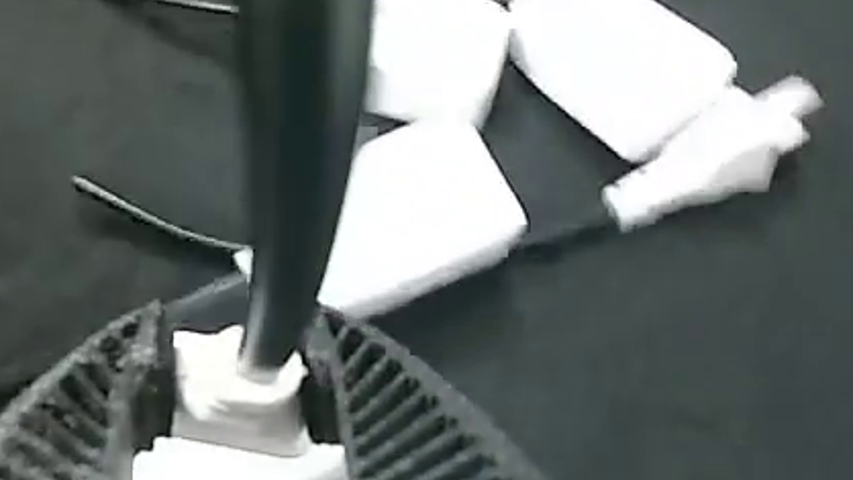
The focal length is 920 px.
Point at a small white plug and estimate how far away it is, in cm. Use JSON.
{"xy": [727, 152], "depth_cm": 21.4}
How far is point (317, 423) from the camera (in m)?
0.115
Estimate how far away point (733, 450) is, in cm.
18.7
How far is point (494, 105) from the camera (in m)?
0.239
